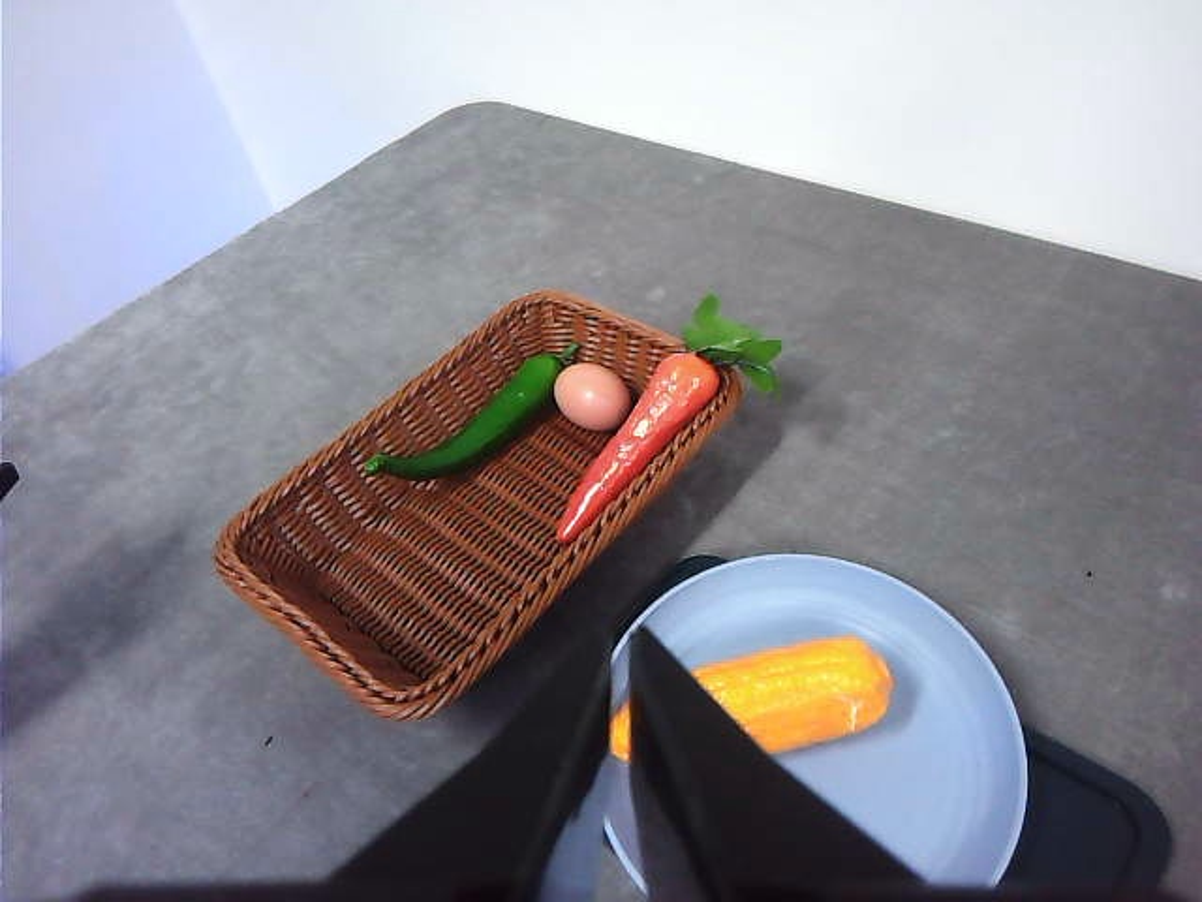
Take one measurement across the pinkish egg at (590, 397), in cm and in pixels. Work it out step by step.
Actual size ≈ 4.2 cm
Endpoints: (577, 425), (606, 368)
Size in pixels = √((606 - 577)² + (425 - 368)²) = 64 px
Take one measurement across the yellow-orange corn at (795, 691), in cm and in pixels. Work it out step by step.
Actual size ≈ 4.4 cm
Endpoints: (785, 646), (808, 743)
Size in pixels = √((808 - 785)² + (743 - 646)²) = 100 px
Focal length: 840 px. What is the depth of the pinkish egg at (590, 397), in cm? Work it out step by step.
Depth = focal length × actual size / size in pixels = 840 × 4.2 / 64 = 55.1 cm
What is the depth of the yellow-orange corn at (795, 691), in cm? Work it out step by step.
Depth = focal length × actual size / size in pixels = 840 × 4.4 / 100 = 37.0 cm
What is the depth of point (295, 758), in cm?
45.8
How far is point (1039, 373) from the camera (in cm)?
57.7
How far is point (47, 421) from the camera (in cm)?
69.1
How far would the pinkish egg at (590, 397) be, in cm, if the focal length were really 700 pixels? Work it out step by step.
Depth = focal length × actual size / size in pixels = 700 × 4.2 / 64 = 45.9 cm
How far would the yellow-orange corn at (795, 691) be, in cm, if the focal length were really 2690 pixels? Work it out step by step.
Depth = focal length × actual size / size in pixels = 2690 × 4.4 / 100 = 118.4 cm
